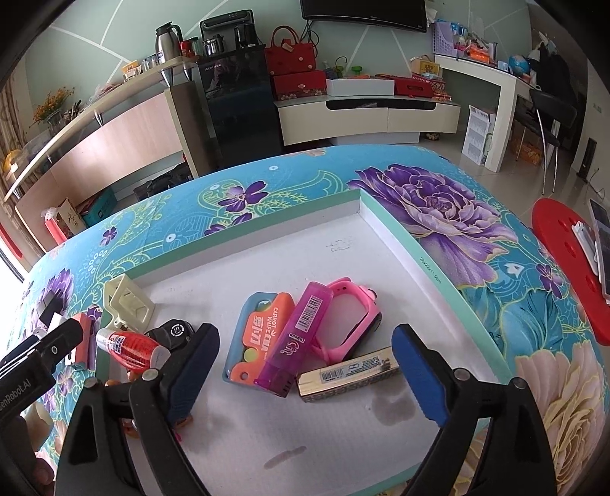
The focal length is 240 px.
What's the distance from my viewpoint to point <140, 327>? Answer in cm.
16.8 cm
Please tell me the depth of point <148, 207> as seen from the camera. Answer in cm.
31.2 cm
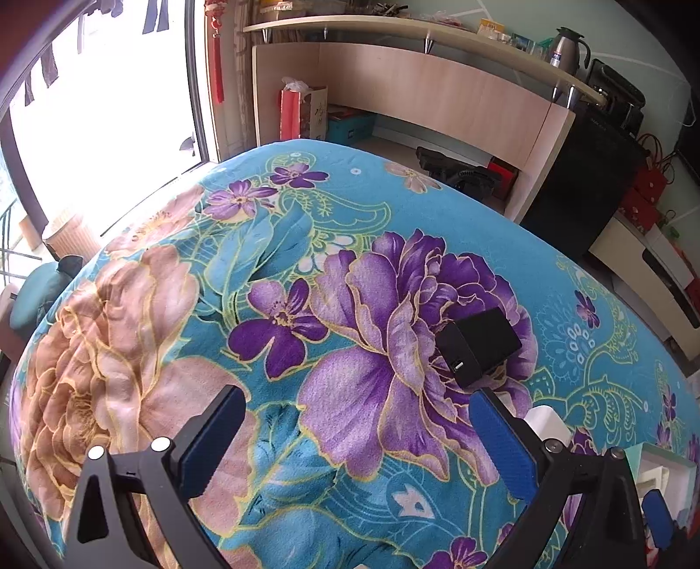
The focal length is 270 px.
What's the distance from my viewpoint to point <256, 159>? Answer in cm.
30.0 cm
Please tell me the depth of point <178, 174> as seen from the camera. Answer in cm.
110.8 cm
